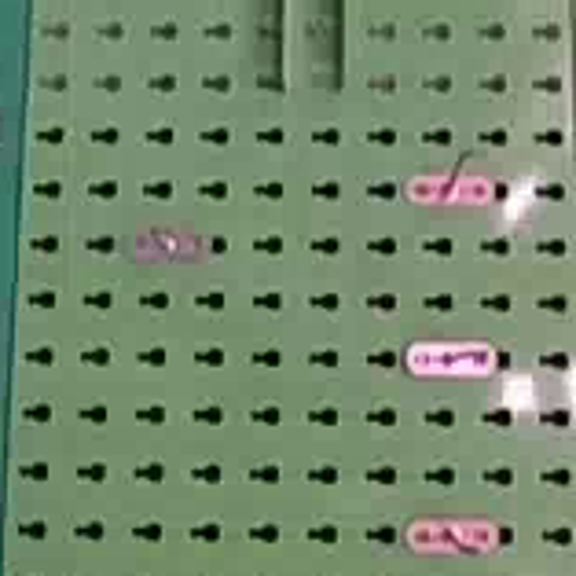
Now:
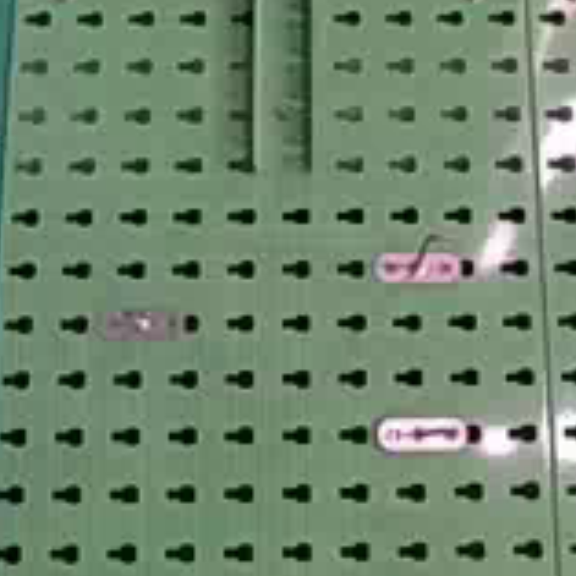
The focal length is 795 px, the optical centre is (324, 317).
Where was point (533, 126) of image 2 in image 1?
[574, 45]
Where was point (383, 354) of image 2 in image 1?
[413, 278]
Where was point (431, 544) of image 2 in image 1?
[457, 470]
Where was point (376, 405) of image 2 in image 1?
[405, 329]
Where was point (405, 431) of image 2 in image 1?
[434, 356]
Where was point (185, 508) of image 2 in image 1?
[211, 429]
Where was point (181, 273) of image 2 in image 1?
[208, 193]
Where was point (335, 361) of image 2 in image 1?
[364, 284]
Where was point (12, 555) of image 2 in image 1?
[39, 472]
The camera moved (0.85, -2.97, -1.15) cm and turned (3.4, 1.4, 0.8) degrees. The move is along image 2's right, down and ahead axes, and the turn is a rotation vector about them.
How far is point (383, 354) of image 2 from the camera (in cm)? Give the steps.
In image 1: (413, 278)
Lens distortion: small
Without the rotation = (413, 278) rotated by (-3.4, -1.4, -0.8) degrees = (393, 324)
Shift in y = 324 − 354 = -30 px
Pixels from centre = 324 − 317 = 7 px
Depth = (focal length × move down − pixels from centre × move ahead) / shift = (795 × (-2.97) − 7 × (-1.15)) / (-30) = (-2361.15 − (-8.05)) / (-30) = -2353.1 / (-30) = 78.4 cm
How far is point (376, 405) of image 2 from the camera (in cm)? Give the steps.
In image 1: (405, 329)
Lens distortion: small
Without the rotation = (405, 329) rotated by (-3.4, -1.4, -0.8) degrees = (386, 375)
Shift in y = 375 − 405 = -30 px
Pixels from centre = 375 − 317 = 58 px
Depth = (focal length × move down − pixels from centre × move ahead) / shift = (795 × (-2.97) − 58 × (-1.15)) / (-30) = (-2361.15 − (-66.7)) / (-30) = -2294.45 / (-30) = 76.5 cm
